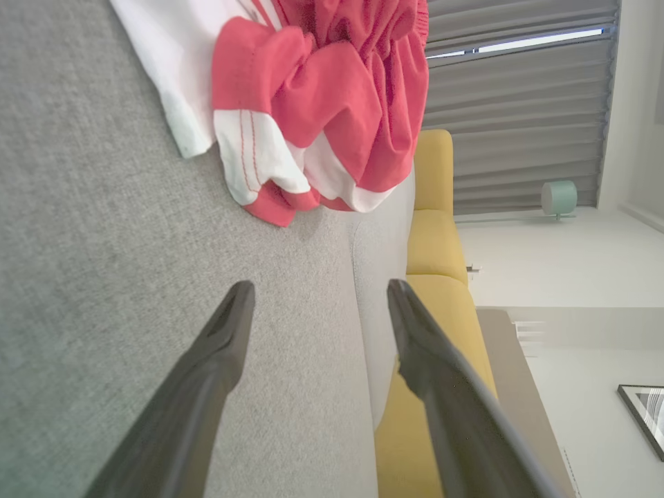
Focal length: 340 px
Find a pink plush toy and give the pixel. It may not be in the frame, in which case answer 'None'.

None

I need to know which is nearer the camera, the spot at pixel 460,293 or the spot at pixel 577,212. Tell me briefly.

The spot at pixel 460,293, it seems.

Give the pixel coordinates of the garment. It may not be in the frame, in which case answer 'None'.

318,104

